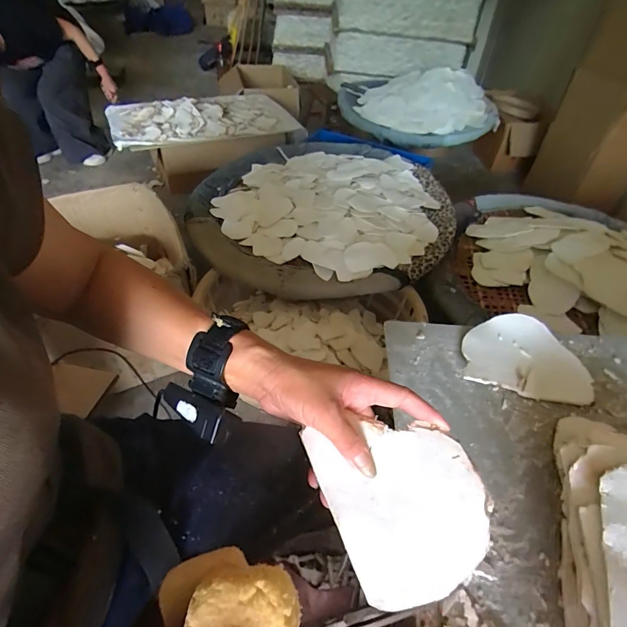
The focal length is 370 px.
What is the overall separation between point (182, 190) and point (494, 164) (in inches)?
68.16

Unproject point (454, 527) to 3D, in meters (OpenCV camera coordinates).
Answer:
(0.099, 0.150, 0.268)

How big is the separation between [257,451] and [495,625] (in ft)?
0.886

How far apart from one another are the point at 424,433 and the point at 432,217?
103.0 centimetres

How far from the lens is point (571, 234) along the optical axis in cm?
101.3

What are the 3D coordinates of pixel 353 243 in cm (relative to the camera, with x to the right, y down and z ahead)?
(11.3, -20.2, 105.8)

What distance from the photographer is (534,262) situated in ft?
3.307

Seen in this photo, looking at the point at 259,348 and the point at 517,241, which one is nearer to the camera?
the point at 259,348

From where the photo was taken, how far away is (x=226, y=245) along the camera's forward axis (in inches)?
44.05

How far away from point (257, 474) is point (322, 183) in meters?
1.136

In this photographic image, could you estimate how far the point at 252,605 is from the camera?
19.6 centimetres

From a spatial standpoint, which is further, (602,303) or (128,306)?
(602,303)

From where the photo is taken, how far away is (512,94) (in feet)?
7.364

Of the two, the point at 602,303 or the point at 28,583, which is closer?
the point at 28,583

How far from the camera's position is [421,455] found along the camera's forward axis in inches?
11.62

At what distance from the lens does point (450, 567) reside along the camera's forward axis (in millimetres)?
256

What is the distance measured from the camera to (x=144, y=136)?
5.565ft

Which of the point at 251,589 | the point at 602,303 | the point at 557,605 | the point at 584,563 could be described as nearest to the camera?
the point at 251,589

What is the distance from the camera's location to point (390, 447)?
302 millimetres

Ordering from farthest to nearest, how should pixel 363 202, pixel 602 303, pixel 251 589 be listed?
pixel 363 202
pixel 602 303
pixel 251 589

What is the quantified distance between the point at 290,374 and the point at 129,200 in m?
1.248

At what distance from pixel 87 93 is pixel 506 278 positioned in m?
2.317

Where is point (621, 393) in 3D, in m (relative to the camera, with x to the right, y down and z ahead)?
(0.384, 0.098, 0.476)
